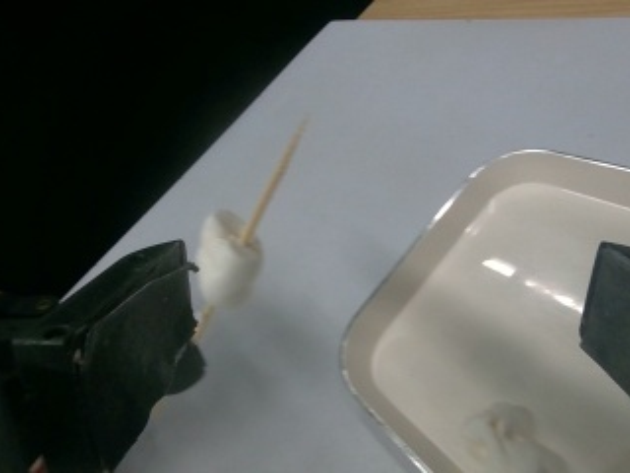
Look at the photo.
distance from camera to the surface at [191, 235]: 15.3 inches
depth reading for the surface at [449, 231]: 8.7 inches
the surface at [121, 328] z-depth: 2.7 inches
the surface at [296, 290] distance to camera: 10.8 inches
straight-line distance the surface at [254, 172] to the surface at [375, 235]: 6.6 inches
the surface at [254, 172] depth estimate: 15.4 inches
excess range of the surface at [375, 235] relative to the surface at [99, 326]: 7.9 inches
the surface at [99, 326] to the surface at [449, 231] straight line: 7.4 inches
